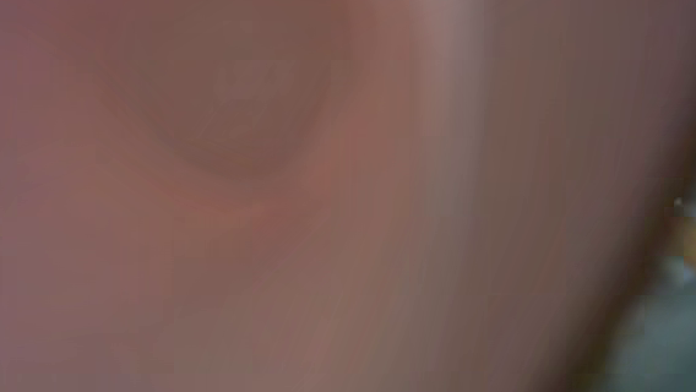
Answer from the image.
Determine whether the point at (x=518, y=181) is positioned at a distance of less than 20 centimetres from the camera. Format: JSON

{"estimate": true}

Guess how far the point at (x=362, y=107) is from the lens. Report lengths in cm. Format: JSON

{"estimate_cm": 9.6}

What is the distance between the camera and the point at (x=543, y=132), in cm? Format: JSON

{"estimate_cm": 9.7}

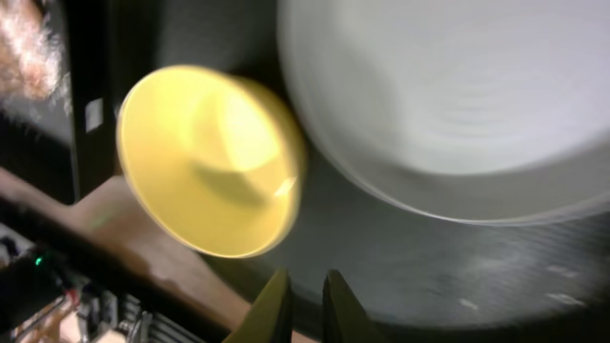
Determine whether the point at (x=172, y=256) is positioned at a distance of less than 50 centimetres from the camera. Format: JSON

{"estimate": true}

Guess how far the point at (x=377, y=171) is from the lens. Report lengths in cm. Format: JSON

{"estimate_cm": 18.0}

What is the distance between the camera and the point at (x=270, y=298), in cm? Format: JSON

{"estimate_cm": 7.2}

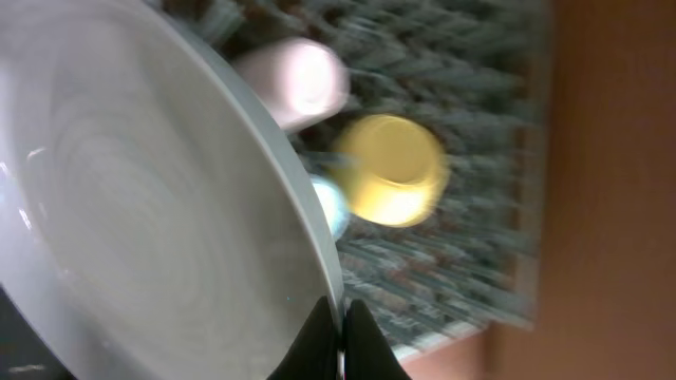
Determine whether the point at (x=645, y=130) is positioned at a distance of less than 20 centimetres from the camera. Format: JSON

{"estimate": false}

Guess how far the point at (x=597, y=70) is from the lens. Report lengths in cm. Format: JSON

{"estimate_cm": 46.5}

What is the distance between the camera and the point at (x=287, y=84), in cm? Format: JSON

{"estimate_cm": 25.5}

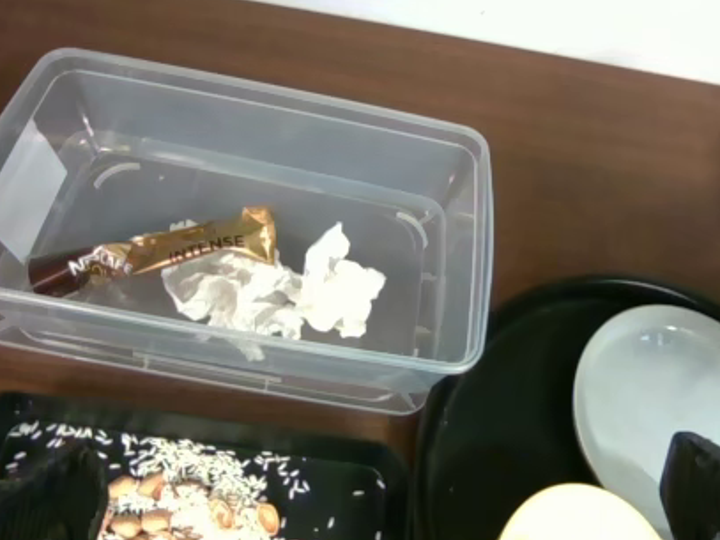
Determine whether the point at (x=168, y=280) is positioned at a distance of less than 60 centimetres from the camera. Format: JSON

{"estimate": true}

Guess how far the point at (x=181, y=537) is from the lens. Report lengths in cm. Format: JSON

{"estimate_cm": 36.2}

What is the distance between the camera and the point at (x=223, y=186), in cm? Format: JSON

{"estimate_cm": 48.4}

